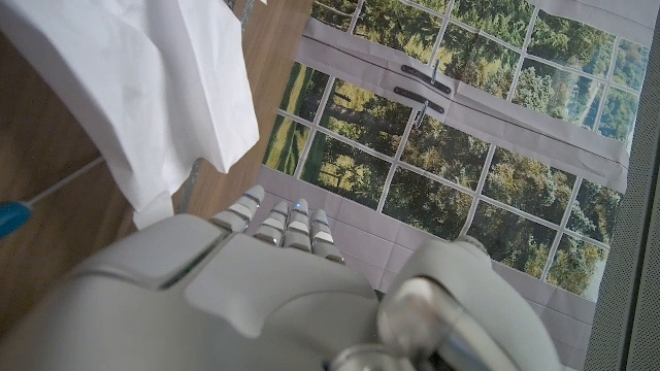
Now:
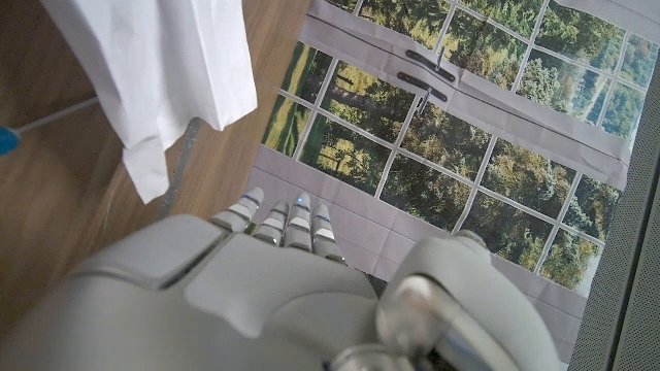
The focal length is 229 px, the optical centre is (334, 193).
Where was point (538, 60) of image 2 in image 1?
[532, 68]
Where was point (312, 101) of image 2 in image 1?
[311, 119]
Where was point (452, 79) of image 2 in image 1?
[448, 91]
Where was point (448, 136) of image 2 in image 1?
[447, 147]
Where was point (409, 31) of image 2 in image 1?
[404, 46]
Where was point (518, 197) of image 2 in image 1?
[520, 204]
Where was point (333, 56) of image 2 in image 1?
[330, 74]
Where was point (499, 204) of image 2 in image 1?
[502, 212]
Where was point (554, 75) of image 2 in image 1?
[548, 83]
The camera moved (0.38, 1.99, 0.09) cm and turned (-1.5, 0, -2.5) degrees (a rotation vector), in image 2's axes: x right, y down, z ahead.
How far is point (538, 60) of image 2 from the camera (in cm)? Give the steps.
Same point in image 1: (532, 68)
Lens distortion: small, but non-square pixels can throw off triangulation
Depth ~ 52.8 cm
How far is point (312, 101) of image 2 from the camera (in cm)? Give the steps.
Same point in image 1: (311, 119)
Lens distortion: small, but non-square pixels can throw off triangulation
Depth ~ 51.1 cm
